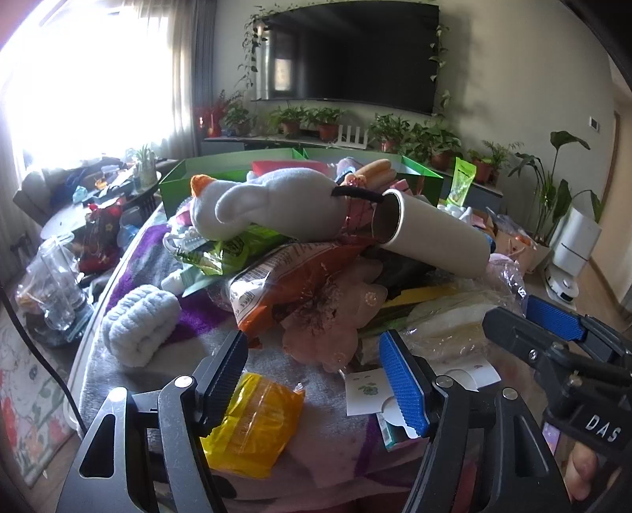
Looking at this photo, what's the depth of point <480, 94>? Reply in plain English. Somewhere near 1.005 metres.
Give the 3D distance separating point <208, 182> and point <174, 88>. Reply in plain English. Roughly 2.805 metres.
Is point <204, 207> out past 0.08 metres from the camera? Yes.
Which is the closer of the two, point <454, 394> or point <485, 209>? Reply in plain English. Point <454, 394> is closest.
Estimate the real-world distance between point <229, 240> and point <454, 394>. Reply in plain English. Roughly 0.178 metres in a straight line.
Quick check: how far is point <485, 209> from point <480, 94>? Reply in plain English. About 0.823 metres, straight-line.
